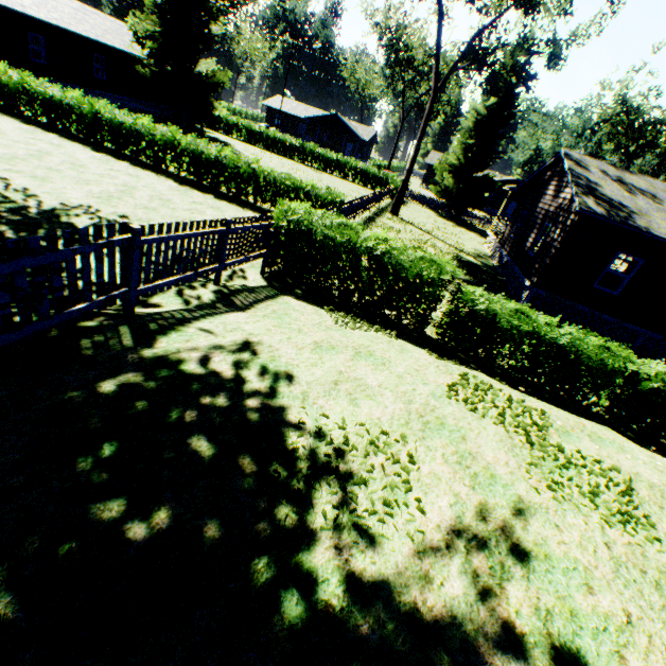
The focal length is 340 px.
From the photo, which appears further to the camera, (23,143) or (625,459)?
(23,143)

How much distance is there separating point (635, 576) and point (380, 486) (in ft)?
7.68

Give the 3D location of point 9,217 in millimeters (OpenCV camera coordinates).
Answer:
(-8005, -2842, 8455)

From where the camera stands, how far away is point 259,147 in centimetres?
3945

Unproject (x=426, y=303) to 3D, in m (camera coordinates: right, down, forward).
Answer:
(2.59, -0.80, 9.34)

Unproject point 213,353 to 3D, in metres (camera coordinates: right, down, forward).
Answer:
(-1.68, 0.29, 4.80)

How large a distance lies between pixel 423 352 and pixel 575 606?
18.0 feet

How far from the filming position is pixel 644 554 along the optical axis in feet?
10.8

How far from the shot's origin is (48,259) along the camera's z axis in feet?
12.3

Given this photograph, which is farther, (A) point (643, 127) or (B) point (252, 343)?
(A) point (643, 127)

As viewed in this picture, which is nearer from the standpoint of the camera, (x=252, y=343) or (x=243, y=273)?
(x=252, y=343)

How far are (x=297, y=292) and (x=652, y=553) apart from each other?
8.35 metres

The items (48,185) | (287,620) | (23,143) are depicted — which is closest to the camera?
(287,620)

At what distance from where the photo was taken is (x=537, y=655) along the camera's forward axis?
88.0 inches

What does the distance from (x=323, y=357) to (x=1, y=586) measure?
13.4ft

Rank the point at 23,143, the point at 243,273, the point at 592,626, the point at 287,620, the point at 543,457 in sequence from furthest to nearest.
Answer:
the point at 23,143 > the point at 243,273 > the point at 543,457 > the point at 592,626 > the point at 287,620

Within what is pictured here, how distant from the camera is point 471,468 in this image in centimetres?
386

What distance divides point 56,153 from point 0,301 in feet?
49.7

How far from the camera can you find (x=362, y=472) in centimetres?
341

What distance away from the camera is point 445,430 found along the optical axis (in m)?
4.43

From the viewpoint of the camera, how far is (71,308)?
14.2 feet

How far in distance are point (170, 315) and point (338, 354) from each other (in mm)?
2852

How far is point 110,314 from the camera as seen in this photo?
5.18 meters
